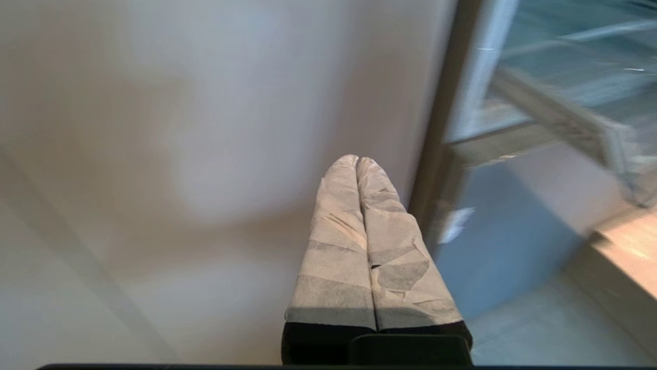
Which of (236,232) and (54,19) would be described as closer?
(54,19)

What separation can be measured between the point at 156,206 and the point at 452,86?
0.564 m

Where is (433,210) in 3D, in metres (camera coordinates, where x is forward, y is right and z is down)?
(0.785, 0.238, 0.057)

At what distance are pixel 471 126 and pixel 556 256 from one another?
0.885 metres

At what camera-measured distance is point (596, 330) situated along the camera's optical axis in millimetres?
1204

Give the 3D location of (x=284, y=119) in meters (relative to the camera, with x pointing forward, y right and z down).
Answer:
(0.559, -0.072, -0.107)

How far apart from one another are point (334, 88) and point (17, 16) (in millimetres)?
386

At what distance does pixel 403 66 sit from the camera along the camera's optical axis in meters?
0.568

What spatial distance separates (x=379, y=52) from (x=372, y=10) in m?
0.067

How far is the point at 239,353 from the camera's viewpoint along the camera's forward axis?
1.131 m

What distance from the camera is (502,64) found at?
641 millimetres

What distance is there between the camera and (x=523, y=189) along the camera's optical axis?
81.0 centimetres

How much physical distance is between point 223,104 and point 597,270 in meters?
1.570

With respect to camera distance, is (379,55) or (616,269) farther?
(616,269)

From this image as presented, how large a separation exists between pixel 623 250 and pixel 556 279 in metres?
0.373

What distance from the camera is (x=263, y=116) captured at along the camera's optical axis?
0.540 metres

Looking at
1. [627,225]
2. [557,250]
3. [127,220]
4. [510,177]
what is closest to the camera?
[127,220]

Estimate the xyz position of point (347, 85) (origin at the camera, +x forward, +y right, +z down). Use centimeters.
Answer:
(55.6, 3.1, -16.1)

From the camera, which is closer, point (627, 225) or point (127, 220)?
point (127, 220)

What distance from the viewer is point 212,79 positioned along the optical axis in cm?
47.2

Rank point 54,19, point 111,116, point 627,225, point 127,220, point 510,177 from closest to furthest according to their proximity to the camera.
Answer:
point 54,19 → point 111,116 → point 127,220 → point 510,177 → point 627,225

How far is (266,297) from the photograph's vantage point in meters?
0.931

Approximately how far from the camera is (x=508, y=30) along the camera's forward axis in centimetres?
62.9
